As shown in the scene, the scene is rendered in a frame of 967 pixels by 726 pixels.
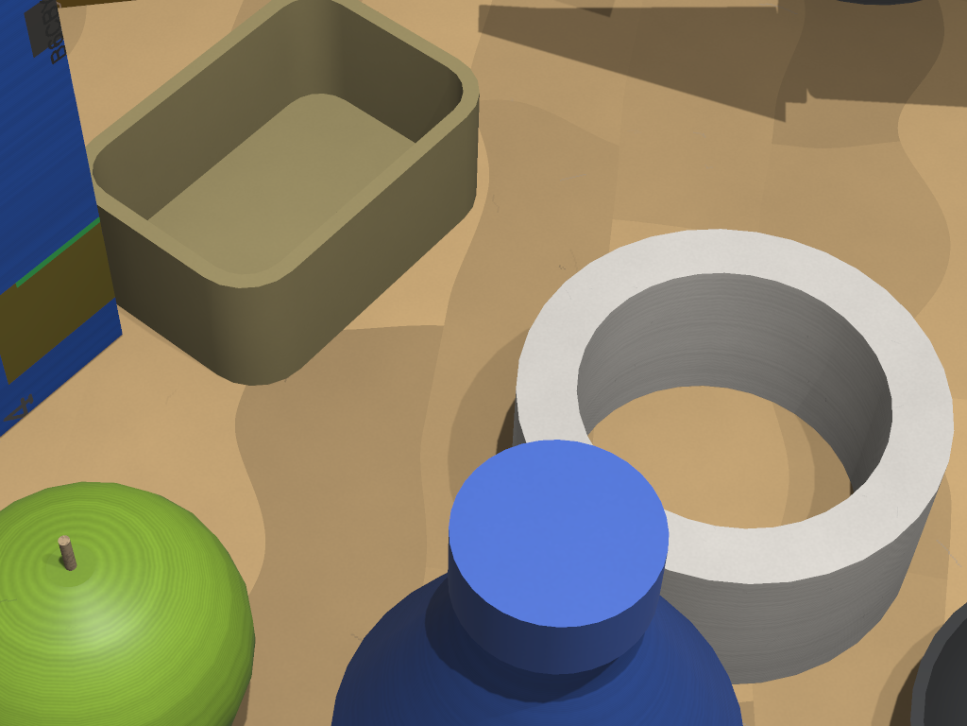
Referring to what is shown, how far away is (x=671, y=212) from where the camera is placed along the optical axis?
57.3 cm

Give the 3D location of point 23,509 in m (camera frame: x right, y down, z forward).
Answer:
(-0.101, 0.032, 0.434)

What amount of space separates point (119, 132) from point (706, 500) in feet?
0.61

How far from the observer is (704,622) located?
45.8 cm

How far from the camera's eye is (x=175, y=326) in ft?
1.74

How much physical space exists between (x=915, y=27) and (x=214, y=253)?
0.770 ft

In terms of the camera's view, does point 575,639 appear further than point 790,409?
No

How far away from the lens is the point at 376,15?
0.56m

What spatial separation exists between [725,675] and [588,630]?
6.8cm

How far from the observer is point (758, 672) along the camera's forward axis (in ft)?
1.56

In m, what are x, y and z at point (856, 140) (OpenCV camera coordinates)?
(0.112, -0.067, 0.592)

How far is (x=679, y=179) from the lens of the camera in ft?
1.91

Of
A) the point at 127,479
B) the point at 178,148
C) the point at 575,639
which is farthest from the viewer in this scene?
the point at 178,148

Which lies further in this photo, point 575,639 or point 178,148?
point 178,148

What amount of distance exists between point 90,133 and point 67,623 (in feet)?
0.70

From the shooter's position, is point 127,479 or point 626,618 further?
point 127,479

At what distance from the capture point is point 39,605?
41.4 centimetres

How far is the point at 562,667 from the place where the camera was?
10.54 inches

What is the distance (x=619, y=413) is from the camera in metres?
0.53

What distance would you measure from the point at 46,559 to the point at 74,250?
10.8cm

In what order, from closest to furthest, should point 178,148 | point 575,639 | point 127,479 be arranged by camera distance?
point 575,639 < point 127,479 < point 178,148

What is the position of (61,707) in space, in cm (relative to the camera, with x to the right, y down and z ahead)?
(-8.8, 7.2, 41.1)
